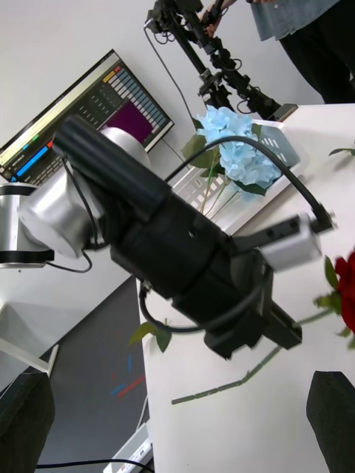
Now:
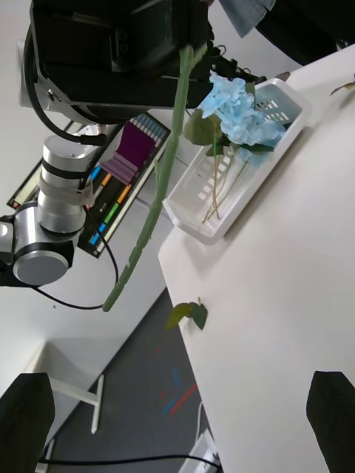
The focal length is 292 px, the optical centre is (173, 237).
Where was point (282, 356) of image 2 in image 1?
[230, 407]
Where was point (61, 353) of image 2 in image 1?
[19, 317]
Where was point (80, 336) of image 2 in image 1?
[42, 304]
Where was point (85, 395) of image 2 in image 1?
[35, 362]
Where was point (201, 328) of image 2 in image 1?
[162, 351]
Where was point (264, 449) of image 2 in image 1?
out of view
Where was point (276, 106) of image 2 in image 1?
[277, 147]
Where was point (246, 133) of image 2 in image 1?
[243, 172]
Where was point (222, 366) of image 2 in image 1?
[175, 396]
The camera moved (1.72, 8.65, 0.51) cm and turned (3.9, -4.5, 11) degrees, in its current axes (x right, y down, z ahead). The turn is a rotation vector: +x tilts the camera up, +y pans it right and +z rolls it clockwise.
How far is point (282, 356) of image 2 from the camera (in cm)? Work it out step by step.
Same point in image 1: (230, 407)
Lens distortion: small
Without the rotation = (230, 407) rotated by (-3.9, 4.5, -11) degrees = (293, 422)
Parallax in y = 422 - 356 = 66 px
Pixels from centre = 422 - 237 = 185 px
Depth = (focal length * move down - pixels from centre * move ahead) / parallax = (292 * 8.65 - 185 * 0.51) / 66 = (2525.8 - 94.35) / 66 = 2431.45 / 66 = 36.8 cm
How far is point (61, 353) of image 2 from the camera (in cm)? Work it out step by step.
Same point in image 1: (19, 317)
Lens distortion: small
Without the rotation = (19, 317) rotated by (-3.9, 4.5, -11) degrees = (63, 361)
Parallax in y = 361 - 353 = 8 px, too small to triangulate
Depth by eye ≈ 283.0 cm
